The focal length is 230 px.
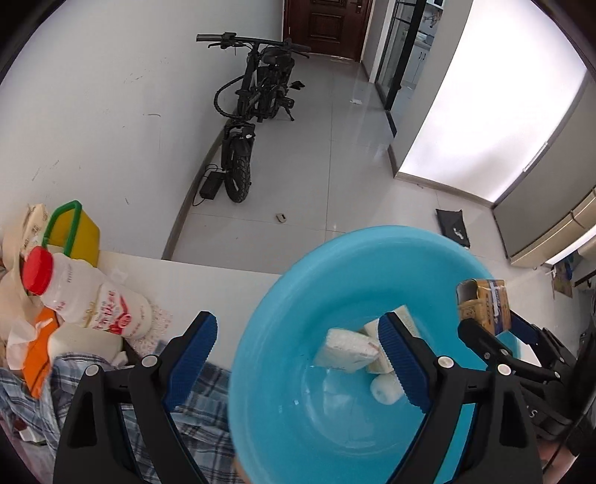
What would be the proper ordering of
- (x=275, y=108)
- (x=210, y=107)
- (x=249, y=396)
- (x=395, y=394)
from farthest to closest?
(x=275, y=108) > (x=210, y=107) > (x=395, y=394) > (x=249, y=396)

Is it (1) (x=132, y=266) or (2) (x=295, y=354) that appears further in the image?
(1) (x=132, y=266)

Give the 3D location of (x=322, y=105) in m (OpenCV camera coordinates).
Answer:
(0.224, -1.337, 1.776)

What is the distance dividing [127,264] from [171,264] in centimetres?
8.4

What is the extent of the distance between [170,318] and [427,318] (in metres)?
0.338

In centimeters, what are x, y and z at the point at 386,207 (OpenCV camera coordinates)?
(53.2, -26.4, 128.8)

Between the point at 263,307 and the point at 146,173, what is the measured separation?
0.928 meters

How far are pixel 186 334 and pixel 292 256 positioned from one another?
102.9cm

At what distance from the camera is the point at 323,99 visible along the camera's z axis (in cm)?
183.5

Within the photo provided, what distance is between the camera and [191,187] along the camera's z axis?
1.205m

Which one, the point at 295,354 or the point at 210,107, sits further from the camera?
the point at 210,107

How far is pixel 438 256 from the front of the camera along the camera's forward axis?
20.6 cm

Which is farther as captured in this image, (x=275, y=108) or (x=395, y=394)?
(x=275, y=108)

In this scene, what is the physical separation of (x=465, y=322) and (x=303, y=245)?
3.348 feet

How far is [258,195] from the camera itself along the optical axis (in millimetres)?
1264

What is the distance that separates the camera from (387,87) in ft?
5.775

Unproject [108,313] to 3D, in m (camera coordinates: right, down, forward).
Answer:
(-0.194, 0.063, 0.168)

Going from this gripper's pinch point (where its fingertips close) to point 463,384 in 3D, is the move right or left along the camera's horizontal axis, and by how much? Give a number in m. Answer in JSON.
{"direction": "right", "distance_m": 0.057}

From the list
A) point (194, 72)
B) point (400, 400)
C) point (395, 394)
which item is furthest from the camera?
point (194, 72)

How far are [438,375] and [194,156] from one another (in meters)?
1.422

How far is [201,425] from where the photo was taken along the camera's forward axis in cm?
18.5

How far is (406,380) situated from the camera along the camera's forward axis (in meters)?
0.075

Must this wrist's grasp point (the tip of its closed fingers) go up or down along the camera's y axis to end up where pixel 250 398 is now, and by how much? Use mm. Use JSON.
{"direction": "down", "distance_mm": 66}

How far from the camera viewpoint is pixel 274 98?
50.16 inches

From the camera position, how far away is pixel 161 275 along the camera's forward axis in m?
0.289

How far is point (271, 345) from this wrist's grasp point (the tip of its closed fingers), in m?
0.046

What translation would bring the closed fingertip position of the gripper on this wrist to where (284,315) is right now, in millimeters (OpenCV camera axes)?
(-10, 12, 34)
